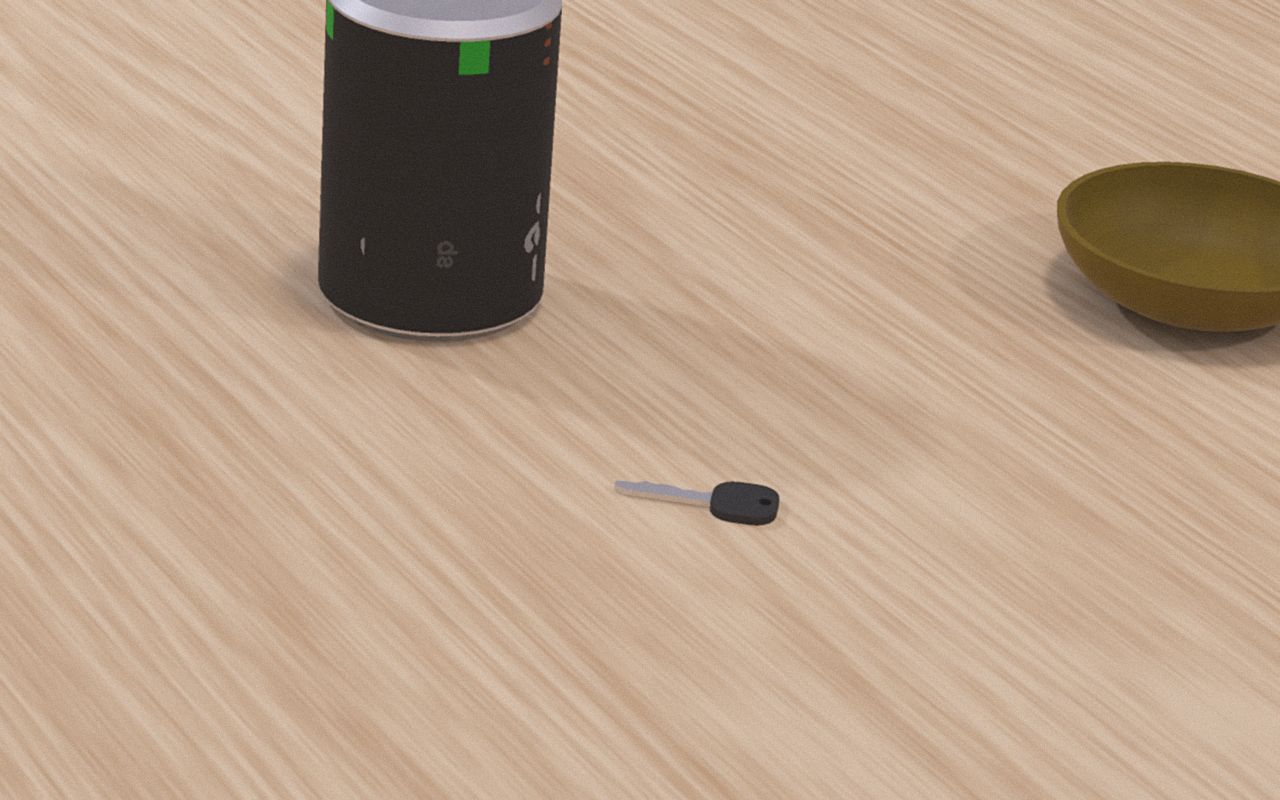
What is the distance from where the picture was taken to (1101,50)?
1312mm

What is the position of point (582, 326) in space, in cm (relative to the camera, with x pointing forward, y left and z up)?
(106.4, 1.9, 2.4)

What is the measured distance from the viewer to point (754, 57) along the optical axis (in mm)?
1279

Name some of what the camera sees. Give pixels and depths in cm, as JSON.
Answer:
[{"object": "key", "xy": [720, 501], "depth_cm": 96.4}]

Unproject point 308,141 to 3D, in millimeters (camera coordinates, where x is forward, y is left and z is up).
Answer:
(1177, 119, 93)

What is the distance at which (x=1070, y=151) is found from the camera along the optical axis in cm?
122.0

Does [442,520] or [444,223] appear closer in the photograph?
[442,520]

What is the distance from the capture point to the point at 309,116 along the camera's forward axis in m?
1.197

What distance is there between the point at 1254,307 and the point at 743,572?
227 mm

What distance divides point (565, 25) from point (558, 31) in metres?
0.272

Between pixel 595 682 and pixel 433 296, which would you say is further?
pixel 433 296

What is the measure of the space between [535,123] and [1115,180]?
0.750ft

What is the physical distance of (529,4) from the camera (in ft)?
3.319

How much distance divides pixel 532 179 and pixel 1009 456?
0.174 m

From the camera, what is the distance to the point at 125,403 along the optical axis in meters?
0.996

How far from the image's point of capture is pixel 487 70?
100.1 cm

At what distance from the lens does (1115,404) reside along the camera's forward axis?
3.422 ft

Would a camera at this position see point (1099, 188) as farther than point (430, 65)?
Yes
